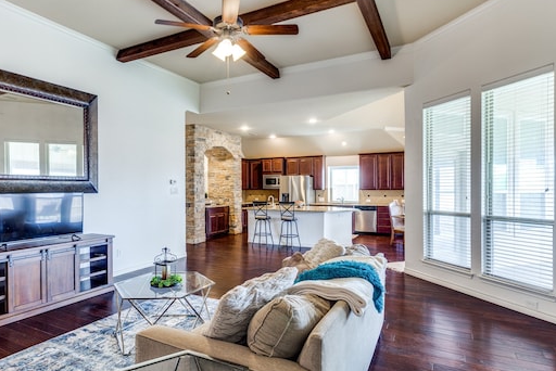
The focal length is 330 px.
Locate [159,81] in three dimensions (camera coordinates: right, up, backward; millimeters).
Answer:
(-2012, 1744, -5416)

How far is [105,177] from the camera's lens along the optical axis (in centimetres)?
446

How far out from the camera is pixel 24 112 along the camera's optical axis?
3.54m

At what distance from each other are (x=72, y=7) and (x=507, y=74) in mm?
4805

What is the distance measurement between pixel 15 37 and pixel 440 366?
518cm

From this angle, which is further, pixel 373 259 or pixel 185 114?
pixel 185 114

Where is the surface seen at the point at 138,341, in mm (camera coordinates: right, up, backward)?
(-739, -822, -1685)

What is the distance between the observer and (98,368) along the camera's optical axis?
91.0 inches

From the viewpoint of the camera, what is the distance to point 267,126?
8.01 m

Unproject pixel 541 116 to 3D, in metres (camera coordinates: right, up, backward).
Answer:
(2.62, 0.69, -3.47)

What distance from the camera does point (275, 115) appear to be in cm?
676

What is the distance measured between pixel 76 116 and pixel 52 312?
2.37 m

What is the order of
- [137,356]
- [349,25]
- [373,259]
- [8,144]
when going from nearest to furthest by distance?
[137,356]
[373,259]
[8,144]
[349,25]

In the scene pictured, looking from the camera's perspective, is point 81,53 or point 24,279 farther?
point 81,53

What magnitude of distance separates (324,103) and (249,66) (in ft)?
4.76

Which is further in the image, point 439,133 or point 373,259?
point 439,133

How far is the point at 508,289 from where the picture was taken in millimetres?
3757

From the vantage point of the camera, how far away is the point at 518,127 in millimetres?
3668

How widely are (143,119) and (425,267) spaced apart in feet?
15.6

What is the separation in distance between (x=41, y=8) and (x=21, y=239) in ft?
8.33

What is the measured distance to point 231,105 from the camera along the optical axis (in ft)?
20.1

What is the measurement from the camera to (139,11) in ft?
11.9

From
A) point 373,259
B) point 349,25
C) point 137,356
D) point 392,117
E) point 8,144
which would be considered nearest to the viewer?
point 137,356
